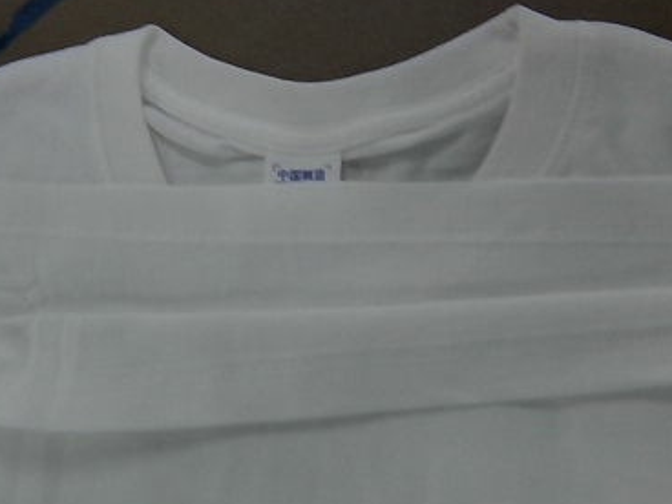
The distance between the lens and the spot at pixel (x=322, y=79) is 0.329 m.
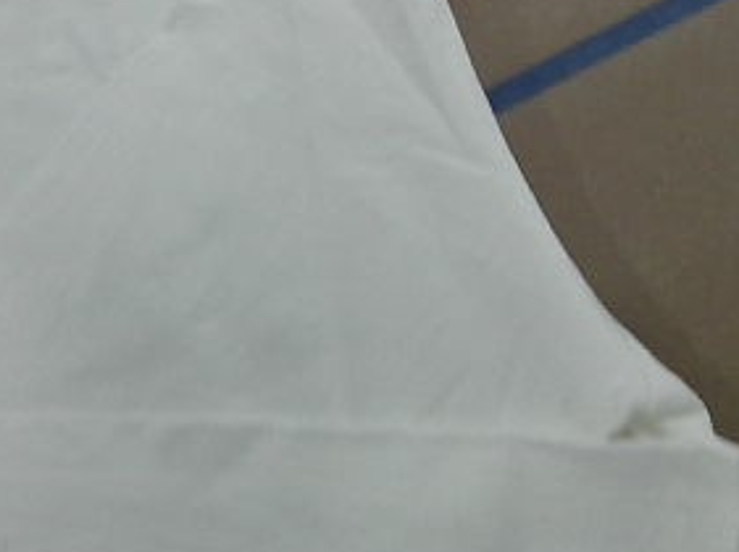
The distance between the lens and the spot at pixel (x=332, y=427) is 0.357 m.
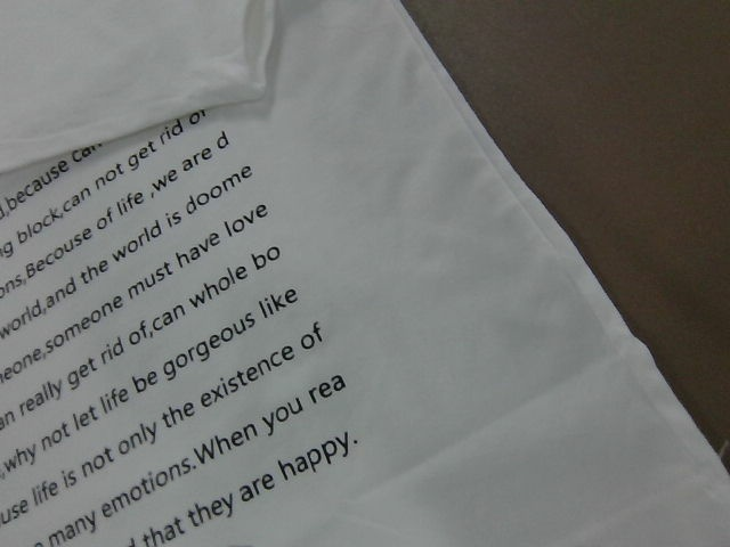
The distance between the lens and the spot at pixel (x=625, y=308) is 0.199 m.
